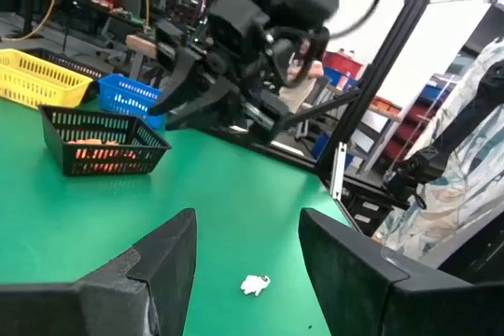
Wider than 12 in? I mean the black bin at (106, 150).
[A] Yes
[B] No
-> B
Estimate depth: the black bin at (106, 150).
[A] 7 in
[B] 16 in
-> B
